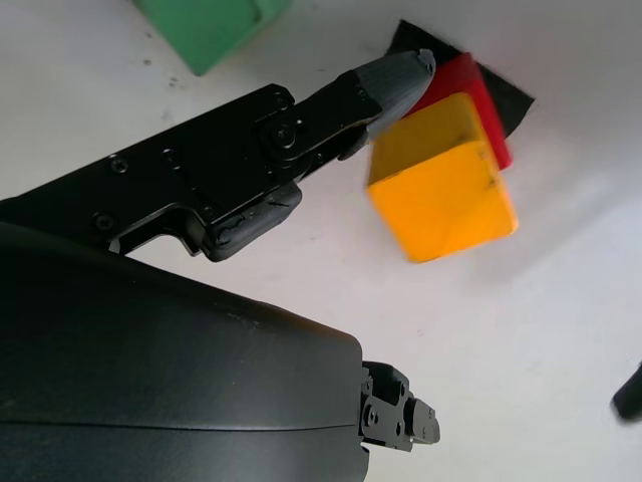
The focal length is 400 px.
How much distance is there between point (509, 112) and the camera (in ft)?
0.700

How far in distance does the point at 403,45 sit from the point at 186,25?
0.109 metres

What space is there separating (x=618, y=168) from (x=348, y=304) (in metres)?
0.210

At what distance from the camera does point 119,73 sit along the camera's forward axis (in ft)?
0.810

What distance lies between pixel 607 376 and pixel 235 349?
36.5 cm

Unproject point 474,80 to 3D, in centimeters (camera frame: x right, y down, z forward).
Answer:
(6.6, -7.3, 17.7)

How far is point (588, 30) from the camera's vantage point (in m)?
0.189

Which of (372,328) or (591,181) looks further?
(372,328)

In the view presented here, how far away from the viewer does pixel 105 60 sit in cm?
24.4

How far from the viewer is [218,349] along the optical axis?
6.3 cm

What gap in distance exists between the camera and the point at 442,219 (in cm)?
15.8

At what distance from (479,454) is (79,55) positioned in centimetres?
50.7

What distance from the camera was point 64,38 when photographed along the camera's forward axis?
0.239m

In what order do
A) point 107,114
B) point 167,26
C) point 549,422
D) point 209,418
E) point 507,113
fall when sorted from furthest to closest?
point 549,422 → point 107,114 → point 507,113 → point 167,26 → point 209,418

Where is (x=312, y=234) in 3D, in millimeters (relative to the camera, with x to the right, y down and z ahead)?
(-13, -6, 299)

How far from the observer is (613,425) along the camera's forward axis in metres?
0.356

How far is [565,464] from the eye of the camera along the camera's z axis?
0.408 m

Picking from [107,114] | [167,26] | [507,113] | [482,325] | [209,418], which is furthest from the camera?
[482,325]

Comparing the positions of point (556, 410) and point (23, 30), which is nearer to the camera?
point (23, 30)

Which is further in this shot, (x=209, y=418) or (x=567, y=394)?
(x=567, y=394)

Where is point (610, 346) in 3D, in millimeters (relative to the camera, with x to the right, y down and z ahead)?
(218, 81, 303)

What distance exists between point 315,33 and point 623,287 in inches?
10.29

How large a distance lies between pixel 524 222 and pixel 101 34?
286 millimetres
